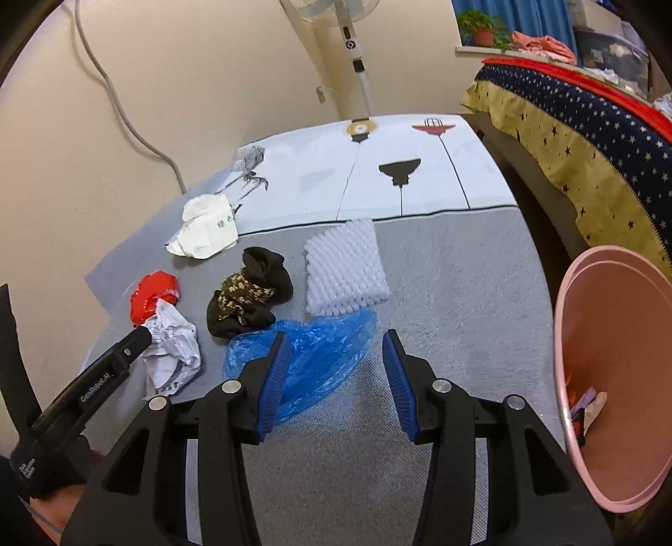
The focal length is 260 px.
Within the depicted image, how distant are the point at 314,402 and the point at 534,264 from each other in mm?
183

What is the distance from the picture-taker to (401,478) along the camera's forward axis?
3.87 inches

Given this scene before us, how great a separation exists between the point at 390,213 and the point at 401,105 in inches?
52.35

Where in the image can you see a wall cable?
[125,118]

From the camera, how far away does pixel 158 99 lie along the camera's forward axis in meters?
0.28

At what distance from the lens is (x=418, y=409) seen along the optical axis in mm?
69

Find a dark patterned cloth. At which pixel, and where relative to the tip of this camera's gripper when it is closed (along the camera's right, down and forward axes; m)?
(248,294), offset (-0.063, -0.023, 0.048)

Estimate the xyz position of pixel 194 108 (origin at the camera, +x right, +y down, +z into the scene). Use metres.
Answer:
(-0.277, -0.329, 0.370)

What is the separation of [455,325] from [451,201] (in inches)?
5.36

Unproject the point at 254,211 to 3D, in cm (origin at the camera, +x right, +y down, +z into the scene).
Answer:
(-10.9, -8.7, 32.7)

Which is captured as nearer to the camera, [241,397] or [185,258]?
[241,397]

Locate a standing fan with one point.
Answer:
[357, 51]

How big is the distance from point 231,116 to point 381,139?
1.194 ft

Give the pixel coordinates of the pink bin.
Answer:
[618, 336]

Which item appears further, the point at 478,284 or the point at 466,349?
the point at 478,284

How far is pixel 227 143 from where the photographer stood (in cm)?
48.3

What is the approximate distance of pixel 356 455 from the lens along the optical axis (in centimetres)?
11.4

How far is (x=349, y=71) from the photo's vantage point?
1076mm

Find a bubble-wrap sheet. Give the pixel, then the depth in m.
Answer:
(347,269), 0.194 m

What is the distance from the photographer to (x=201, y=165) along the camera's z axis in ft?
1.37

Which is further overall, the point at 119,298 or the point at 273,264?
the point at 119,298

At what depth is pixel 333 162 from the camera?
36.2 cm

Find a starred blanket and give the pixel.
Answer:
(580, 139)
